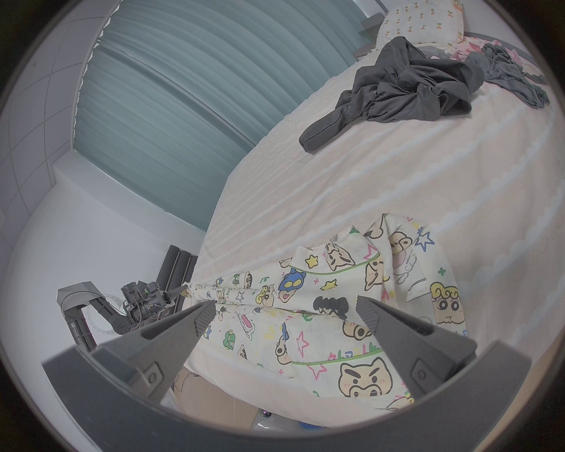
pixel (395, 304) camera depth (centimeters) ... 12.0
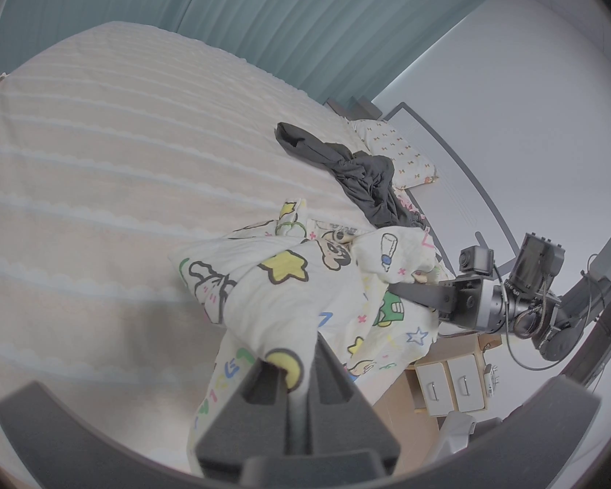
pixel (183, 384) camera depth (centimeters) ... 12.3
